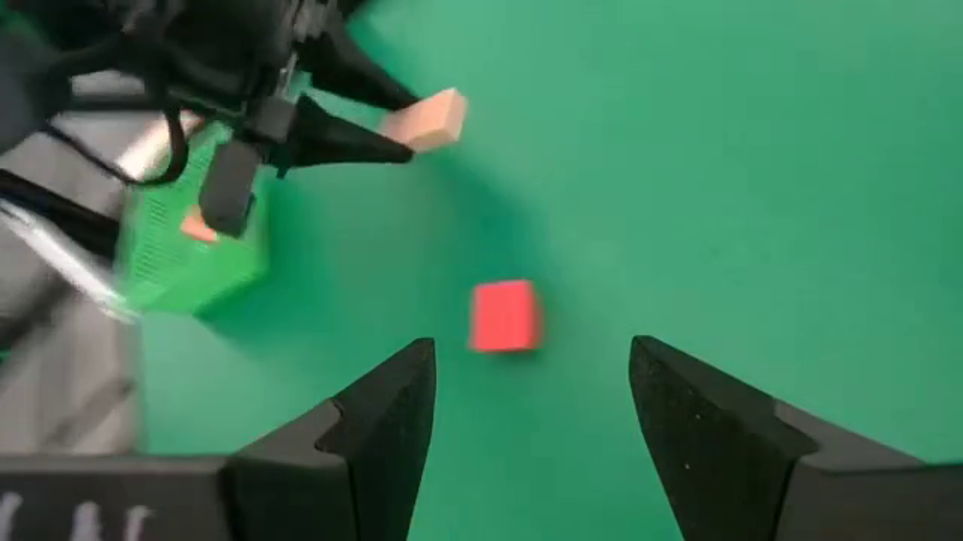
Input: the pink cube @ (x=506, y=317), width
Reply in plain English.
Output: Looks like 3.6 centimeters.
Input: Estimate how far from the lens the pink cube @ (x=506, y=317) is. Reply in plain English.
Output: Its depth is about 25.9 centimeters.
